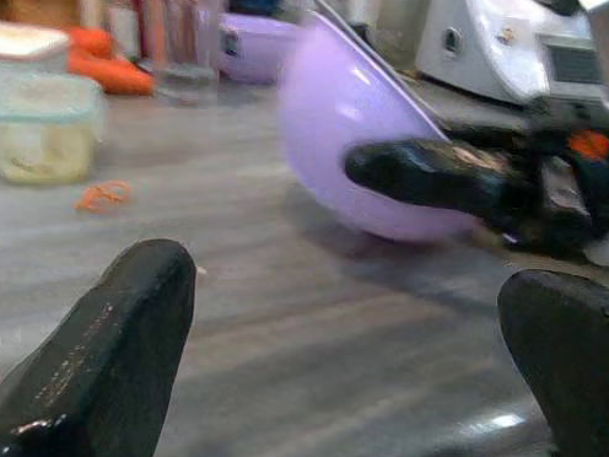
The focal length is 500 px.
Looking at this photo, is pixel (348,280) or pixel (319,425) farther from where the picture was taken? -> Probably pixel (348,280).
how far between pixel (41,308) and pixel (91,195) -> approx 10.9 centimetres
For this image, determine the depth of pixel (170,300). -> Depth: 8.5 centimetres.
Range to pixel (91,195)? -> It's 29.4 centimetres away.
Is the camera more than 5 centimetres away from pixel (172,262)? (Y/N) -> Y
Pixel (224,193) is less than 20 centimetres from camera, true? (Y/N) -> N
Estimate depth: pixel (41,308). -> I'd say 20.0 centimetres.
